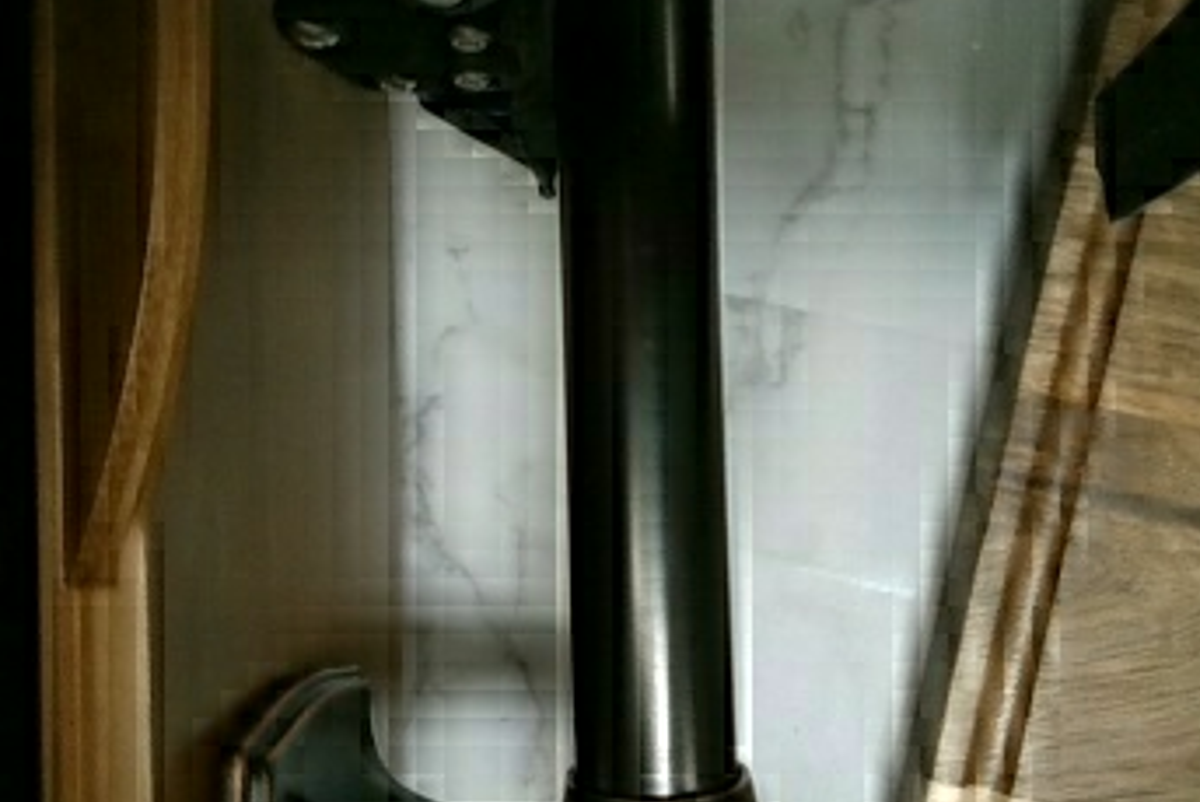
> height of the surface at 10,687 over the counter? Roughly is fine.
Its height is 117 millimeters.
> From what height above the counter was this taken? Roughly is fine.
The camera is at 219 millimeters.
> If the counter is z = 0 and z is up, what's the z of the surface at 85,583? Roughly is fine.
It's 114 millimeters up.
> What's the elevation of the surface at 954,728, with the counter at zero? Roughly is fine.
It's 15 millimeters up.
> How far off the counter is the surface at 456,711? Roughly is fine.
Its height is 0 millimeters.
